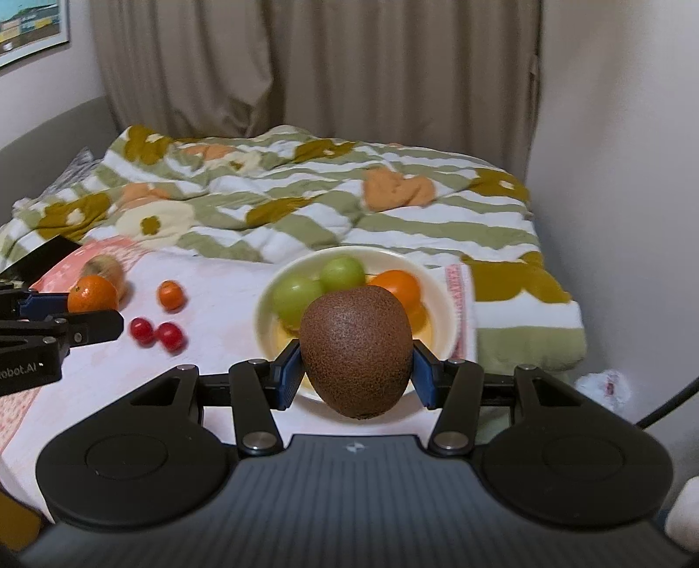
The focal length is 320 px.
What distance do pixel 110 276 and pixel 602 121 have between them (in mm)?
1071

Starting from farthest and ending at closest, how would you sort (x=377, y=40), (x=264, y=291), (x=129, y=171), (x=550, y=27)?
(x=377, y=40), (x=129, y=171), (x=550, y=27), (x=264, y=291)

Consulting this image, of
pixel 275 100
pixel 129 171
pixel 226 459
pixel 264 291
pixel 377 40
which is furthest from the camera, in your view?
pixel 275 100

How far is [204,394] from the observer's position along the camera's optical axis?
86mm

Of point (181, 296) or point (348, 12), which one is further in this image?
point (348, 12)

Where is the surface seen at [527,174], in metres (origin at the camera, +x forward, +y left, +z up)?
(1.176, -0.720, 0.390)

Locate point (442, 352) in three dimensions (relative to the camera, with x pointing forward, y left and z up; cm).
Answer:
(28.1, -8.0, -7.5)

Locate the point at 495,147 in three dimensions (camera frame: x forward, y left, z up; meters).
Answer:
(1.298, -0.633, 0.542)

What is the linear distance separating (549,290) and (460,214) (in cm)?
40.2

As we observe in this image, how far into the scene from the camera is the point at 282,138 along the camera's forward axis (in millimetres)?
1246

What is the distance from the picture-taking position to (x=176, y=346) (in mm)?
302

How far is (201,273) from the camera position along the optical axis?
1.331 feet

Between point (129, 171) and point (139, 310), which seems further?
point (129, 171)

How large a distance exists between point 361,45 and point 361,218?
32.78 inches

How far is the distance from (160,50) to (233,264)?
143.4cm

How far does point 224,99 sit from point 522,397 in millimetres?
1588

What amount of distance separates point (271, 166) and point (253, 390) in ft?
3.770

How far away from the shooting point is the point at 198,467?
0.148 ft

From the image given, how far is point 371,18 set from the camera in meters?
1.033

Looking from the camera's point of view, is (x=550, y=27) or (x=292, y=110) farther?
(x=292, y=110)

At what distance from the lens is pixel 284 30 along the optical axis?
109.1cm

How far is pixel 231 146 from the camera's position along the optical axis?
1198 mm

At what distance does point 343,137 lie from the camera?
56.82 inches
